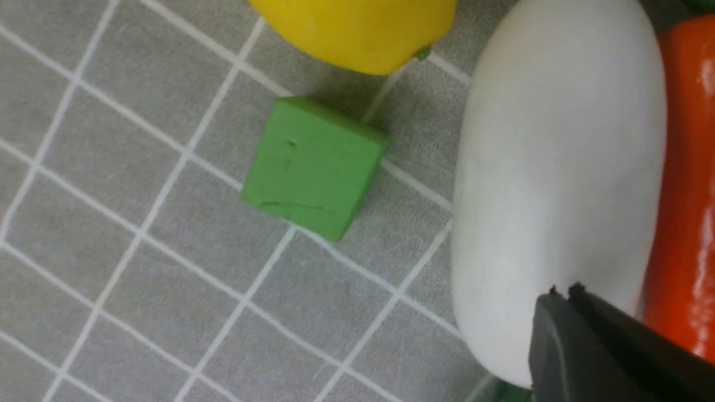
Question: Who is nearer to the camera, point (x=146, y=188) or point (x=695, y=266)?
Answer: point (x=695, y=266)

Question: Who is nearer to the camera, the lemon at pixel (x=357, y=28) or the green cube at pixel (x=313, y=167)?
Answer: the lemon

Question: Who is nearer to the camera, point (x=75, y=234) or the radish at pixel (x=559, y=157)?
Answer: the radish at pixel (x=559, y=157)

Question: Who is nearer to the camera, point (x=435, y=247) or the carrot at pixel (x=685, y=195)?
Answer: the carrot at pixel (x=685, y=195)

